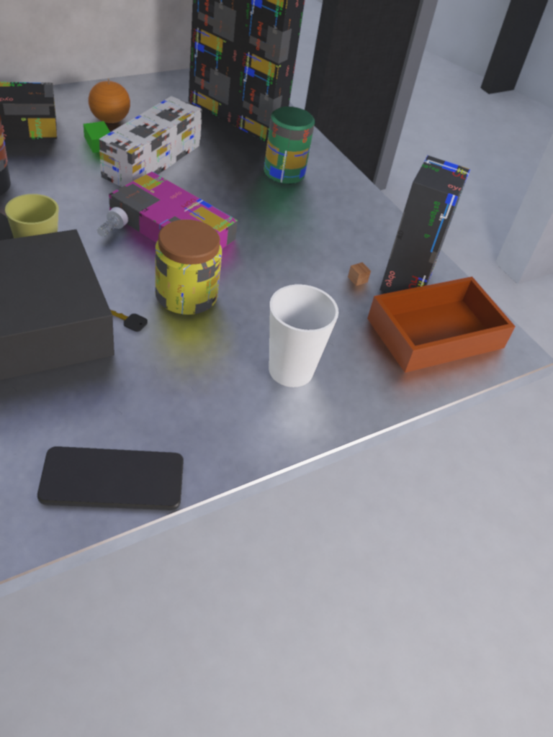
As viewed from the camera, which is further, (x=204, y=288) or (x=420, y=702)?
(x=420, y=702)

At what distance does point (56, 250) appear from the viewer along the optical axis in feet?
3.171

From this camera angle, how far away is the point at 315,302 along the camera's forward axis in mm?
929

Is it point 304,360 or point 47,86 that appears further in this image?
point 47,86

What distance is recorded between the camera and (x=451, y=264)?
1179 mm

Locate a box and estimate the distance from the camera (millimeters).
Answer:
[166,206], 1122 millimeters

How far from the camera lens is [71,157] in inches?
49.04

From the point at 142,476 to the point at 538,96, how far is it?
9.845 feet

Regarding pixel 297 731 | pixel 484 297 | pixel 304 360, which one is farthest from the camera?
pixel 297 731

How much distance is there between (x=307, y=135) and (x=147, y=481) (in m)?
0.678

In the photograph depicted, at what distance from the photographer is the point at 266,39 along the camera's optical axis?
4.055 ft

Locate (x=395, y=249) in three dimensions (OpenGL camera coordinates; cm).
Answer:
(17.2, 17.2, -105.1)

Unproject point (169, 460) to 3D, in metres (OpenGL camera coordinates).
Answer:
(-0.123, -0.106, -0.842)

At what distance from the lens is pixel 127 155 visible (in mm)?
1154

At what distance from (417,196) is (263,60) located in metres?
0.463

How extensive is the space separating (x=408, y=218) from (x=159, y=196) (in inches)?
15.40

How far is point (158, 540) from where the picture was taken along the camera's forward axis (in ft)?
5.045

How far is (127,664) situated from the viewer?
1357 millimetres
